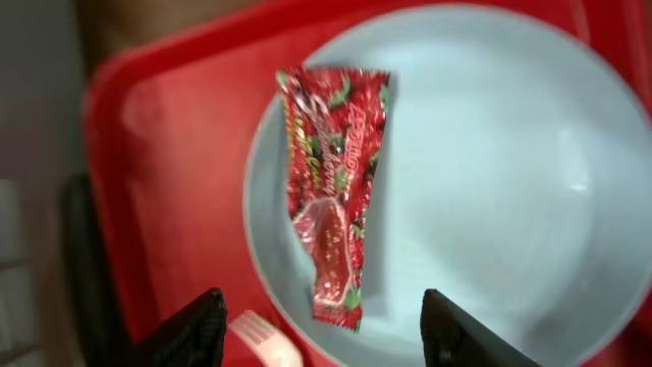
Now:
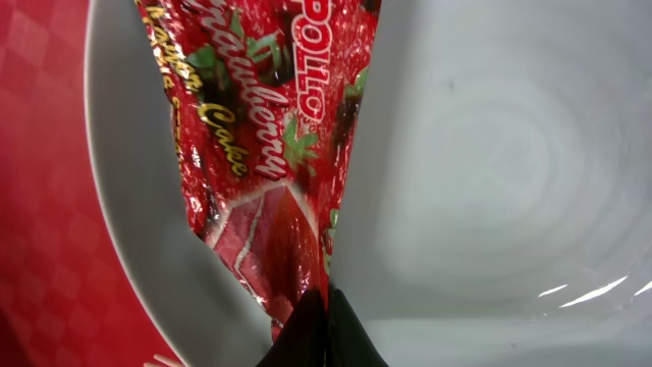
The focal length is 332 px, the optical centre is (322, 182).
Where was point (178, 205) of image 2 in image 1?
[279, 213]
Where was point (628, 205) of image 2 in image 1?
[496, 216]
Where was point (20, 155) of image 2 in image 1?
[198, 184]
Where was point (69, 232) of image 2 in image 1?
[215, 227]
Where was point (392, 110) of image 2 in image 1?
[388, 169]
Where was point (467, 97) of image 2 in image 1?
[421, 165]
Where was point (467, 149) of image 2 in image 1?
[422, 188]
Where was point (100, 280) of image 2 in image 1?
[227, 255]
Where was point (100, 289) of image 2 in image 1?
[226, 260]
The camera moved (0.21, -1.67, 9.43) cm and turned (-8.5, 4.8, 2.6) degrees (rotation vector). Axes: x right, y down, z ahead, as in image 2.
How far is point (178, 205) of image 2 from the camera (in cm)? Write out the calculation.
Same point in image 1: (279, 213)
Lens distortion: small
Corrected for the turn = (279, 213) rotated by (8.5, -4.8, -2.6) degrees = (251, 166)
Disparity in x = 251 - 178 = 73 px
Pixels from centre = 251 - 322 = -71 px
Depth = (focal length * move right - pixels from centre * move ahead) / disparity = (332 * 0.21 - (-71) * 9.43) / 73 = (69.72 - (-669.53)) / 73 = 739.25 / 73 = 10.1 cm
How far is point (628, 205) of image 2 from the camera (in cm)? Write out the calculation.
Same point in image 1: (496, 216)
Lens distortion: small
Corrected for the turn = (496, 216) rotated by (8.5, -4.8, -2.6) degrees = (462, 159)
Disparity in x = 462 - 628 = -166 px
Pixels from centre = 462 - 322 = 140 px
Depth = (focal length * move right - pixels from centre * move ahead) / disparity = (332 * 0.21 - 140 * 9.43) / (-166) = (69.72 - 1320.2) / (-166) = -1250.48 / (-166) = 7.5 cm
